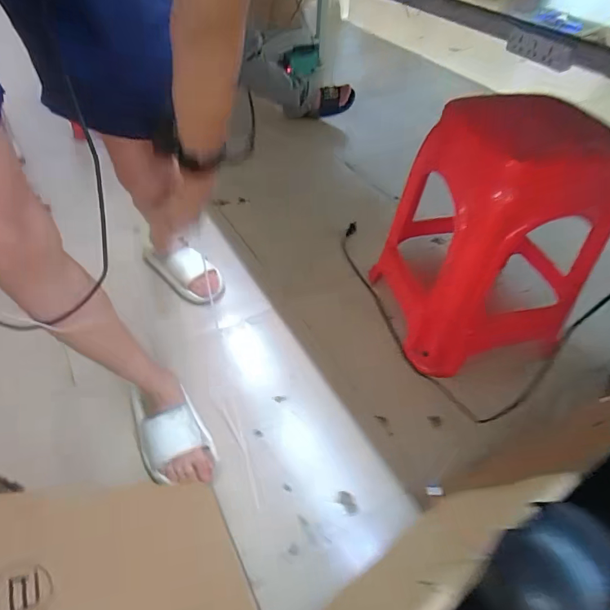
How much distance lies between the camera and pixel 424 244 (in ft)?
4.29

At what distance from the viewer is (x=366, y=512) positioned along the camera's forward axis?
0.73 m

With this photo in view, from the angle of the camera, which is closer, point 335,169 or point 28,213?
point 28,213

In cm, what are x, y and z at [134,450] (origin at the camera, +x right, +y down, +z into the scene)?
(-31.1, 26.6, 78.3)

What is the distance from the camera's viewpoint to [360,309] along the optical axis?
109.0 centimetres

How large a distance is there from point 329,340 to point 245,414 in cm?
27.8

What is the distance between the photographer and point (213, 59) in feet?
1.23

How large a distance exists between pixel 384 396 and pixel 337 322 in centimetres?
24.2

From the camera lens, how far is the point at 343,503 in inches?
29.12

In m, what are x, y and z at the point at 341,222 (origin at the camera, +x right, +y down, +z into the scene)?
(0.108, -0.243, 1.271)

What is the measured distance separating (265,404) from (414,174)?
1.855ft

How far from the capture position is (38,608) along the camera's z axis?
0.45 meters

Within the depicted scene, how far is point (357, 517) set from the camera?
0.72m

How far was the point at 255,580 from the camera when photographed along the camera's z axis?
65.4 centimetres

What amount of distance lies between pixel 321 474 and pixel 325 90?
1445 millimetres

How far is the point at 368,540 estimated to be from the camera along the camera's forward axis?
0.69 m

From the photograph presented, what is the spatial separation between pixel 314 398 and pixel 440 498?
0.30m

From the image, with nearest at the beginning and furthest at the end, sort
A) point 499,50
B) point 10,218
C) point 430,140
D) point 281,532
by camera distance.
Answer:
point 10,218 → point 281,532 → point 430,140 → point 499,50

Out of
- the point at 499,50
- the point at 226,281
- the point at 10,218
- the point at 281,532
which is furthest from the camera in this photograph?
the point at 499,50

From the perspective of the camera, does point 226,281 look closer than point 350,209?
Yes

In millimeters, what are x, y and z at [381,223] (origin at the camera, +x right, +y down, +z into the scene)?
(217, -229, 1223)

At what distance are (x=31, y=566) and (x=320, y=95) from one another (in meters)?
1.67

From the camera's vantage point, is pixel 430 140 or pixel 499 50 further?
pixel 499 50
